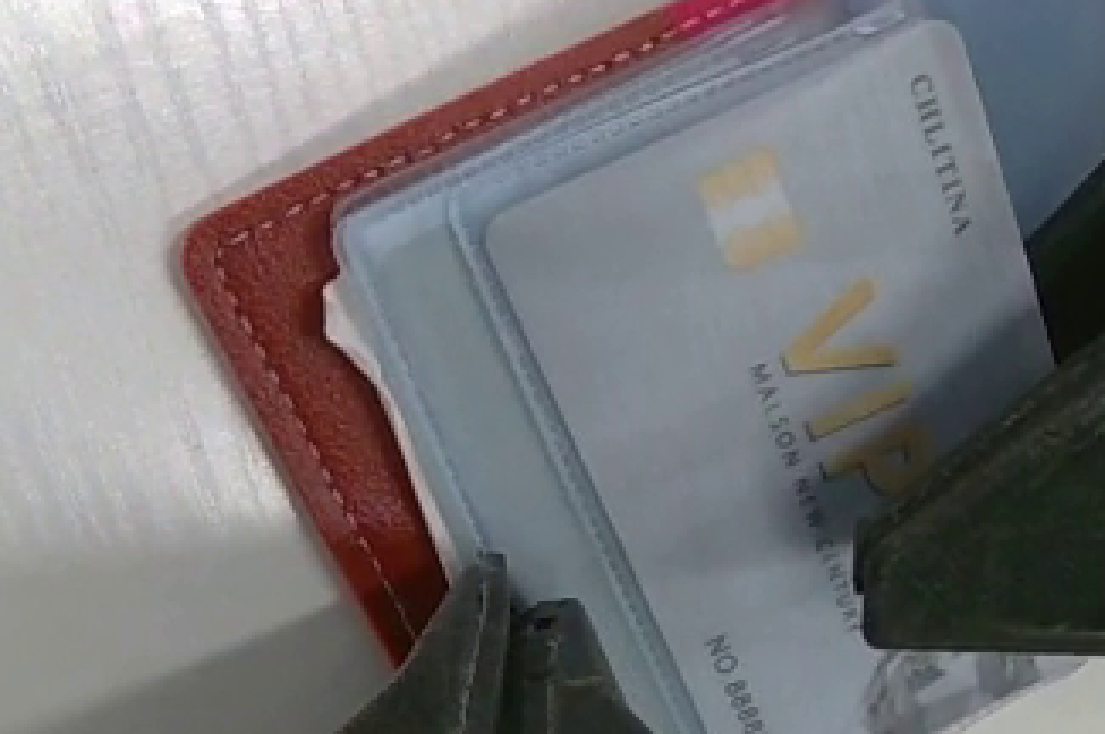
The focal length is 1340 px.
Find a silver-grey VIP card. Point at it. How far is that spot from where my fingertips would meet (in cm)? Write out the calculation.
Where the fingertips would meet: pixel (536, 629), depth ≈ 14.9 cm
Silver-grey VIP card: pixel (770, 307), depth ≈ 14.3 cm
Forward = object depth - fingertip depth = 14.3 - 14.9 = -0.6 cm
Right of the fingertips ≈ 2.5 cm
Down from the fingertips ≈ -3.5 cm
Total distance = sqrt(forward^2 + right^2 + down^2) = sqrt((-0.6)^2 + 2.5^2 + (-3.5)^2) = 4.3 cm
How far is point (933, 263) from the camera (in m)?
0.145
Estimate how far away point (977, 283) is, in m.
0.147
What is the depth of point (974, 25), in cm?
16.8
